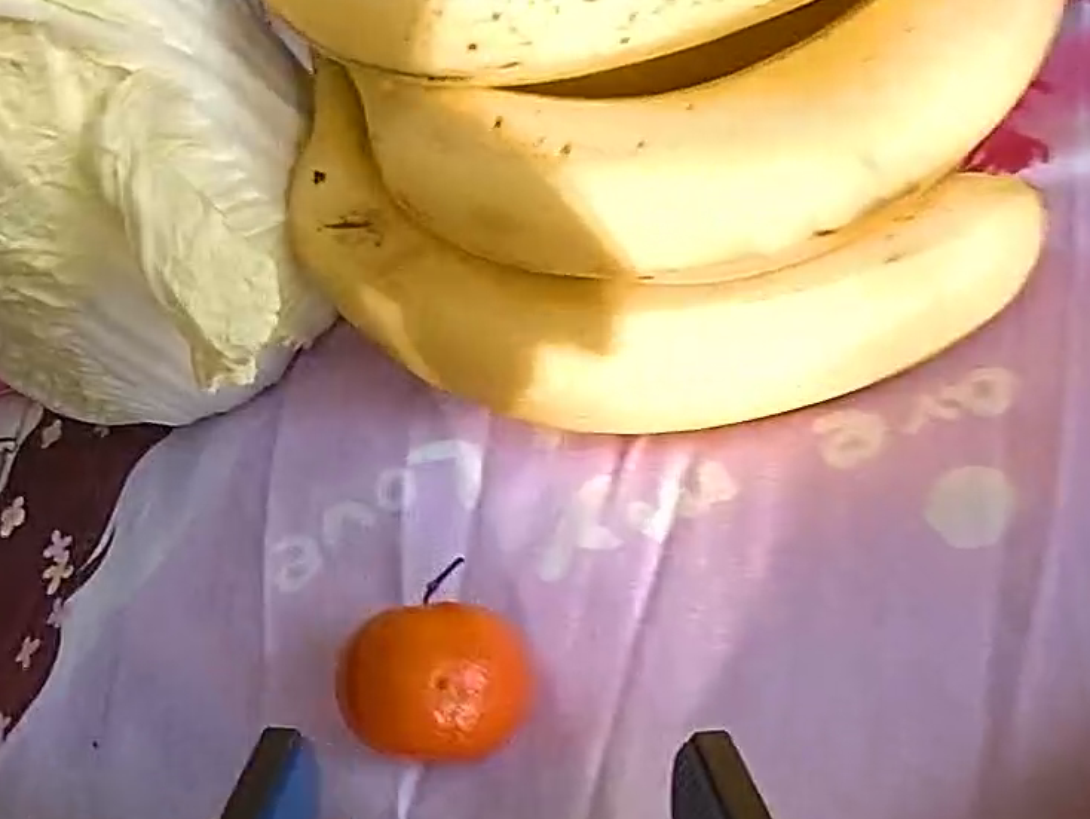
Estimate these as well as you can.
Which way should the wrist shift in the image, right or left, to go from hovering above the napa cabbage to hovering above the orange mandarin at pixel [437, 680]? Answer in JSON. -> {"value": "right"}
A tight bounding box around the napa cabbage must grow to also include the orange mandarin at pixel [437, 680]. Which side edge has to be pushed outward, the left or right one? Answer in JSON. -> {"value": "right"}
